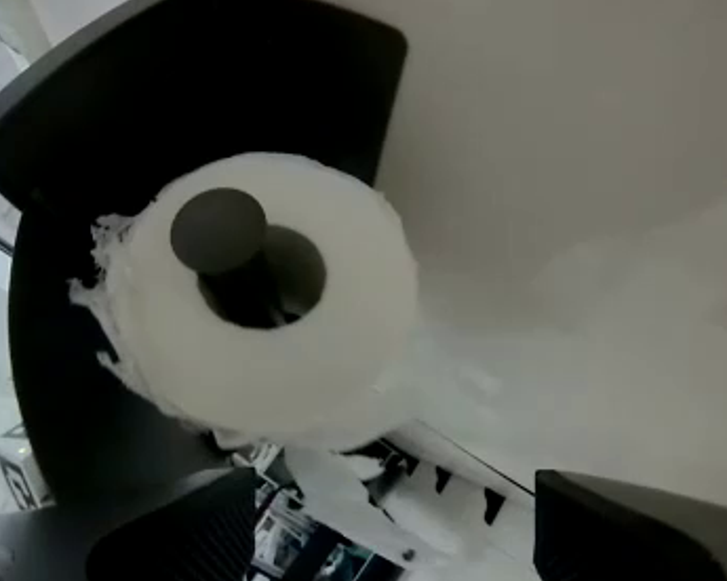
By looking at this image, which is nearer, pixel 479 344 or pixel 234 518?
pixel 234 518

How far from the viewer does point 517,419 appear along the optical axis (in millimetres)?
305

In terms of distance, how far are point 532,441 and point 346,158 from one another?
1.209 ft

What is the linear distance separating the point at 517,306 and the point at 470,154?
96 millimetres

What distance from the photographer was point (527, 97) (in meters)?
0.091

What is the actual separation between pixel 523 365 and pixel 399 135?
0.594 ft

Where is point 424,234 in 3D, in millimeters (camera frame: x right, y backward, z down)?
(35, -181, -33)

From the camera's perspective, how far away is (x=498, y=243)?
0.149m

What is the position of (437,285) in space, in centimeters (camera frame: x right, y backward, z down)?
(5.0, -21.2, -0.4)

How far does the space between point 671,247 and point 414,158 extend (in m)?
0.115

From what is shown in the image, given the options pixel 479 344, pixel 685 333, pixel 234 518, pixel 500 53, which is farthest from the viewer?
pixel 479 344

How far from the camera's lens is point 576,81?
7.7 centimetres

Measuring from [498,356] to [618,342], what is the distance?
0.326ft

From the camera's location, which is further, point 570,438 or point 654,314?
point 570,438

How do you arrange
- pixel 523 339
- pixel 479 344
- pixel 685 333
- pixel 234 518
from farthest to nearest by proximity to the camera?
pixel 479 344 → pixel 523 339 → pixel 685 333 → pixel 234 518

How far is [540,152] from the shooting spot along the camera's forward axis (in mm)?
102

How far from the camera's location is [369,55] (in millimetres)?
115

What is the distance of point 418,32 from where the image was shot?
0.315 ft

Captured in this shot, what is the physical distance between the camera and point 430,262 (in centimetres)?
19.6

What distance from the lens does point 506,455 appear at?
1.458ft

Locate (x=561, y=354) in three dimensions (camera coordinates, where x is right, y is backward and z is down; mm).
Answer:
(127, -179, 40)

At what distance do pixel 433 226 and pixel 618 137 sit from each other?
0.102m

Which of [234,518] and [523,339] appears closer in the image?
[234,518]
